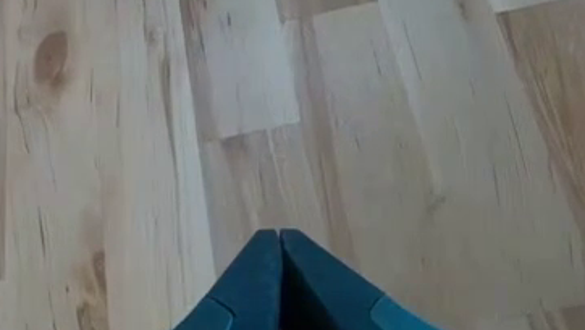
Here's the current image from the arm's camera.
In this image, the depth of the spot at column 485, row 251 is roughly 19.7cm.
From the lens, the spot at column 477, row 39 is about 22.5cm away.
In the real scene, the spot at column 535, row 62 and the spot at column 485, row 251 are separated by 8.1cm, point to point.
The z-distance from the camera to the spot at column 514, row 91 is 21.7cm.
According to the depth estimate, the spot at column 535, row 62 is 22.0cm from the camera.
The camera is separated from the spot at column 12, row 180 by 21.7cm.
